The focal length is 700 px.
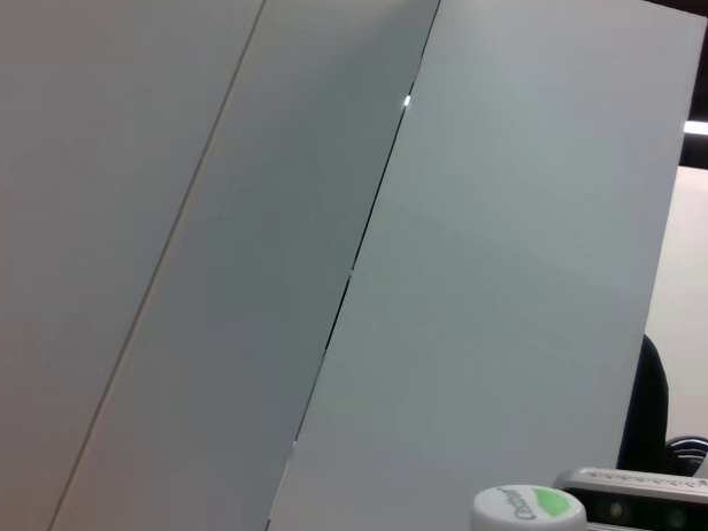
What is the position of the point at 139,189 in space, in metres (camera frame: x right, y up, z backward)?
(-0.159, 0.057, -0.522)

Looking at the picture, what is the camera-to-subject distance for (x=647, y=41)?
3.343 ft

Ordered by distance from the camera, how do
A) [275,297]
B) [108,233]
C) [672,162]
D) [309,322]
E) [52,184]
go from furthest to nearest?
[672,162] > [309,322] > [275,297] > [108,233] > [52,184]

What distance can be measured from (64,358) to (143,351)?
84mm

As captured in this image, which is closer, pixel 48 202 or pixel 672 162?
pixel 48 202

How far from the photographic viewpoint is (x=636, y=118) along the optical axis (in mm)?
987

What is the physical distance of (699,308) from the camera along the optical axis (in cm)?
293.8

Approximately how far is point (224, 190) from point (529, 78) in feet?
1.882

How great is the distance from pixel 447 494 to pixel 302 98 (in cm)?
50.2

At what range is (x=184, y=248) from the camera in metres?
0.587

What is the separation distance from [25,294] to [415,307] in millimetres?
571

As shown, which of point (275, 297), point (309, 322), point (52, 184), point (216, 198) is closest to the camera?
point (52, 184)

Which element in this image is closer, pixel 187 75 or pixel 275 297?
pixel 187 75

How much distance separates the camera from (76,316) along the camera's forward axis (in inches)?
19.20

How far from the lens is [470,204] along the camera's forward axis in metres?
0.971

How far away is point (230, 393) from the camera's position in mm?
710

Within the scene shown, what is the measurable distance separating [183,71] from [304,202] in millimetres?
259

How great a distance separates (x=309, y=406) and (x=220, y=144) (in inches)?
16.53

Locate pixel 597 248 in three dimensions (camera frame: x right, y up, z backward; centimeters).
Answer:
(32.3, 2.2, -94.0)

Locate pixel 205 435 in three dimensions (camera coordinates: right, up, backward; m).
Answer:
(-0.145, -0.165, -0.680)

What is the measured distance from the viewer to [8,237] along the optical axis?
0.424m

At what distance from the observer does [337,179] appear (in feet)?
2.793

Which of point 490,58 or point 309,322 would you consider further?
point 490,58
